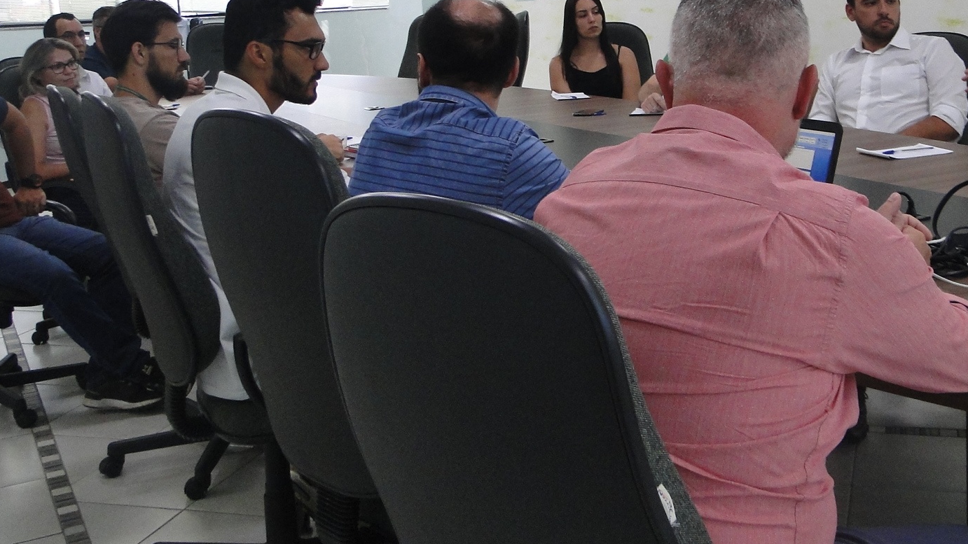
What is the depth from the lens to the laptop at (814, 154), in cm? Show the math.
Opposite edges: (830, 121), (816, 181)
Real span parallel to the image plane ≈ 13.0 cm
Span in the image = √((830 − 816)² + (181 − 121)²) = 62 px
Focal length ≈ 1040 px
Depth = focal length × real span ÷ span in the image = 1040 × 13.0 ÷ 62 = 218.1 cm
